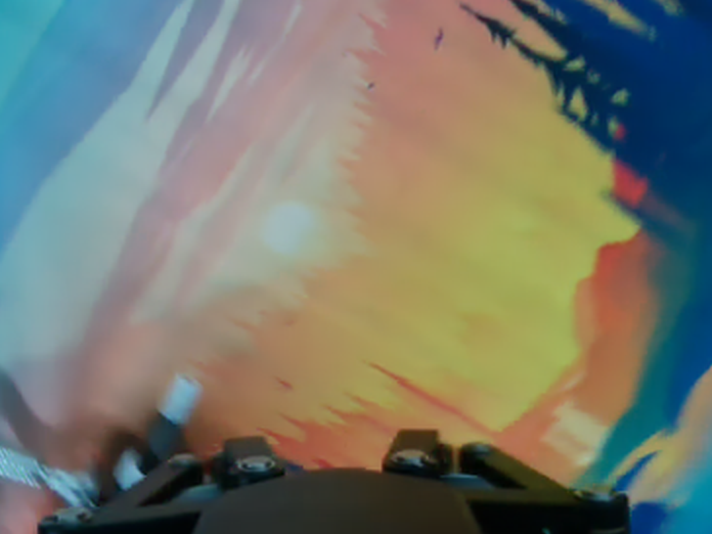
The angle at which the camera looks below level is 71 degrees.
